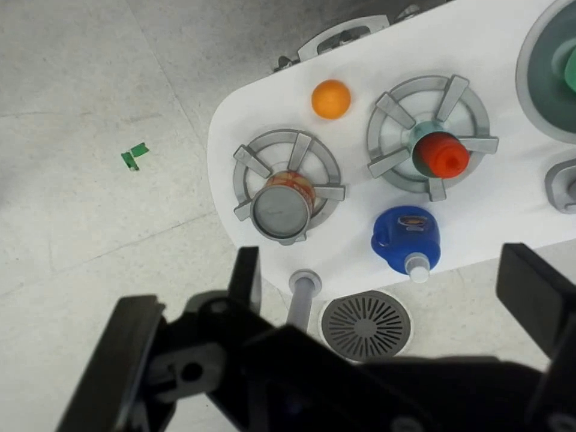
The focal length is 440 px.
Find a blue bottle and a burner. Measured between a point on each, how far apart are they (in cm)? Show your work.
Blue bottle: at (405, 231), depth ≈ 47.2 cm
Burner: at (408, 120), depth ≈ 47.9 cm
Gap across the image ≈ 12.1 cm
Depth gap = 47.9 − 47.2 = 0.7 cm
Straight-line distance = √(gap across the image² + depth gap²) = √(12.1² + 0.7²) = 12.1 cm
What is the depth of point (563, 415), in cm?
7.1
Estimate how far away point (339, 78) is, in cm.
48.5
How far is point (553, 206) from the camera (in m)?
0.51
